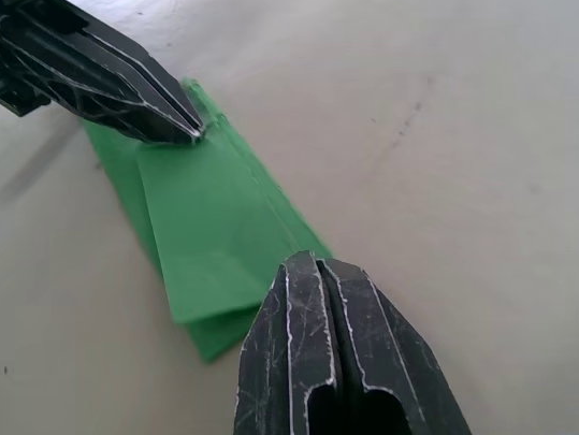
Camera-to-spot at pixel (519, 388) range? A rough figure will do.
Approx. 8 cm.
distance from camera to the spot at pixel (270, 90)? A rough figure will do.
Approx. 15 cm.
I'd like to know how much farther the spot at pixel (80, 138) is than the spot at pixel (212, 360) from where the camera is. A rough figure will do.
Approx. 7 cm.
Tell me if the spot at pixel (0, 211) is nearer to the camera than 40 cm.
Yes.
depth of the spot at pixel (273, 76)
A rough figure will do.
Approx. 15 cm.
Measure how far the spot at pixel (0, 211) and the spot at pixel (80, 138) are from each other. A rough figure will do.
Approx. 4 cm.
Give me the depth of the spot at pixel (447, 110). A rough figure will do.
Approx. 13 cm.
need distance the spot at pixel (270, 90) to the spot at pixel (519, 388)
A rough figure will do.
Approx. 12 cm.
